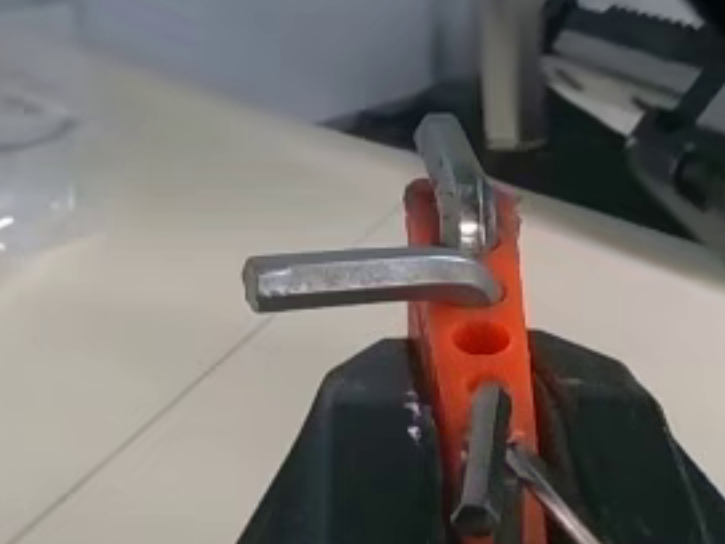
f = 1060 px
Can you tell how far point <115, 404> is from the camera? Answer: 0.419 meters
Tell me the distance from the camera to the hex key holder at <473, 414>. Answer: 0.076 meters
Depth reading at point <486, 356>? Answer: 0.080 meters
Less than 0.11 meters from the camera: is that where point <499, 212> is? Answer: yes
distance the hex key holder at <473, 414> and point <57, 254> Answer: 0.471 meters
